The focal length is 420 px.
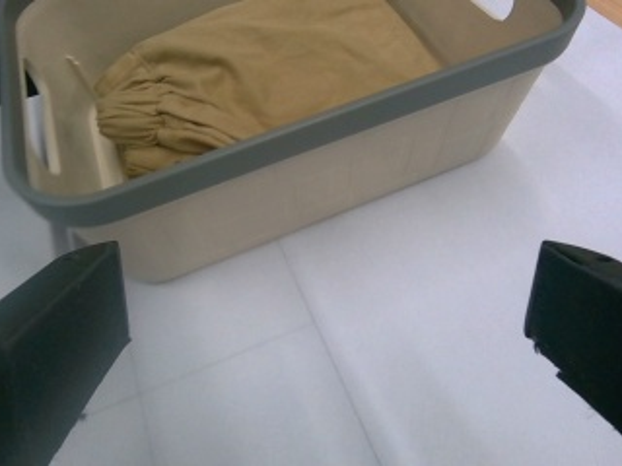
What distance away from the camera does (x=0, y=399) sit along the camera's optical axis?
2.17 inches

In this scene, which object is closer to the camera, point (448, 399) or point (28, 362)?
point (28, 362)

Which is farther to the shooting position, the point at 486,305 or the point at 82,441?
the point at 486,305

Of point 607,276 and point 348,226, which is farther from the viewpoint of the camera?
point 348,226

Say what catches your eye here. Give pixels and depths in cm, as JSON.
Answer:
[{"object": "basket", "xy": [343, 166], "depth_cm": 20.4}]

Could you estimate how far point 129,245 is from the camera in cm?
18.4

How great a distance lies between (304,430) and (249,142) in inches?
5.04

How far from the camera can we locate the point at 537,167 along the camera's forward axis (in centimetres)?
25.9

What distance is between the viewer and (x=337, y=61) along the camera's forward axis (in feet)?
0.886

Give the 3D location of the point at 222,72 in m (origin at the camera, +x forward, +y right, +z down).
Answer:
(0.251, -0.053, -0.097)

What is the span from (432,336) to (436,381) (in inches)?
0.83

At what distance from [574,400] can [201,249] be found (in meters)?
0.185

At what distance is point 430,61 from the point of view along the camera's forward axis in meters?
0.282

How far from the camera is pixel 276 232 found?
229 mm

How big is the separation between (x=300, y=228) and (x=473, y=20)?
16.9 centimetres

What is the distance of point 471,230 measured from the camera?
0.239 meters

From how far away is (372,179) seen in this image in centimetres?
22.7

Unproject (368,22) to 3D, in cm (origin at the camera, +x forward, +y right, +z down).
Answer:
(29.1, 3.9, -14.5)
